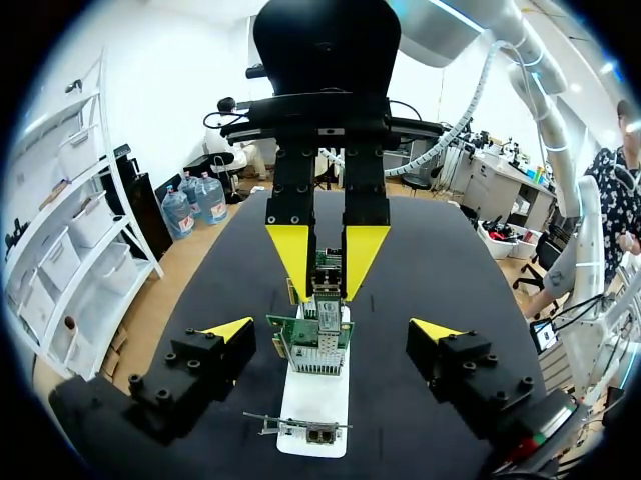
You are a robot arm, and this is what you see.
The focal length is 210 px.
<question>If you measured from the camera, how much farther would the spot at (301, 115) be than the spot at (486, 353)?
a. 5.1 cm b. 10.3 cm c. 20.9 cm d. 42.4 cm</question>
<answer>a.</answer>
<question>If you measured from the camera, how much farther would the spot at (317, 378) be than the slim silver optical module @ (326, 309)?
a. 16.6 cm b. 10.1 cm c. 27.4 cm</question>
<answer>b.</answer>
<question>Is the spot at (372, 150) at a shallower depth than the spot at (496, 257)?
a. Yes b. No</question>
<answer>a.</answer>
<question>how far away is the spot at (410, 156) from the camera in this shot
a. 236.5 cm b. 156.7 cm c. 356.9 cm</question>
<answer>a.</answer>
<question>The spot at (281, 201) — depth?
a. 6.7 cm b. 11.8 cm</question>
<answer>b.</answer>
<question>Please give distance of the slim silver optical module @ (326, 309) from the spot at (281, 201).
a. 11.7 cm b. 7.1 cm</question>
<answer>b.</answer>
